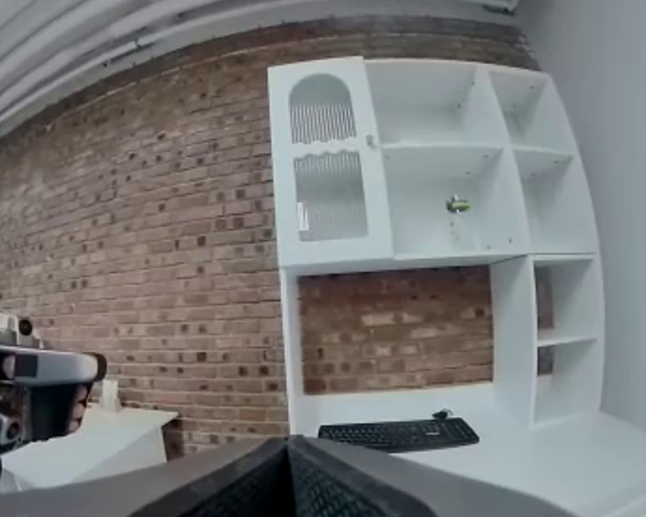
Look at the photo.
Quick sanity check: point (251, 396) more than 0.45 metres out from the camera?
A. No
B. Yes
B. Yes
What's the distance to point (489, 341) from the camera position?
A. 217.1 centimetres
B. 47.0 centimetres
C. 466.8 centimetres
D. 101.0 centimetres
D. 101.0 centimetres
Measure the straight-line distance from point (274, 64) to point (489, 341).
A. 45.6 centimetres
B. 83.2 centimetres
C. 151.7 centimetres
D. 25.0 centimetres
C. 151.7 centimetres
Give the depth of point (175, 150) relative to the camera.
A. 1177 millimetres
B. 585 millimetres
A. 1177 millimetres
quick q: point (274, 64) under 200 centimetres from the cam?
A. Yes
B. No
A. Yes
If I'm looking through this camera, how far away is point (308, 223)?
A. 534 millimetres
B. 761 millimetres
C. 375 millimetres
B. 761 millimetres
